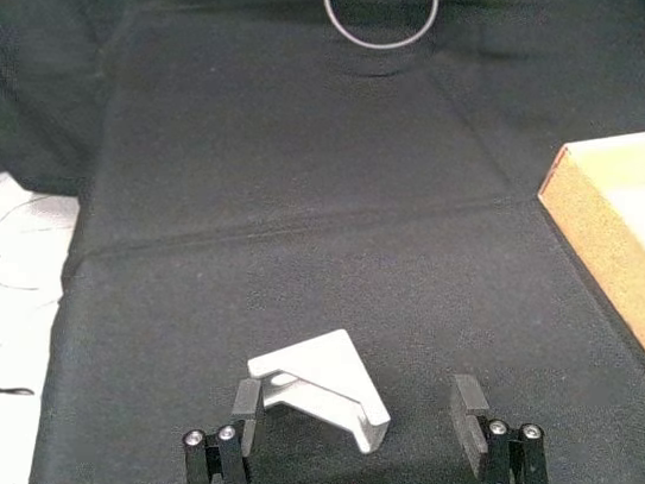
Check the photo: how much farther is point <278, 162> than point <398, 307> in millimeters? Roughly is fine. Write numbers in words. Fifty-nine millimetres.
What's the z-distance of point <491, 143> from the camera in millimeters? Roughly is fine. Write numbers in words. Three hundred nine millimetres.
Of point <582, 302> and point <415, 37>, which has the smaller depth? Point <582, 302>.
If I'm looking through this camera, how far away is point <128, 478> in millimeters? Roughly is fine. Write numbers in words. One hundred seventy-nine millimetres.
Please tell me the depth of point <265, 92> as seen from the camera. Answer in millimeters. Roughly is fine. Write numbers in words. Three hundred thirty-one millimetres.
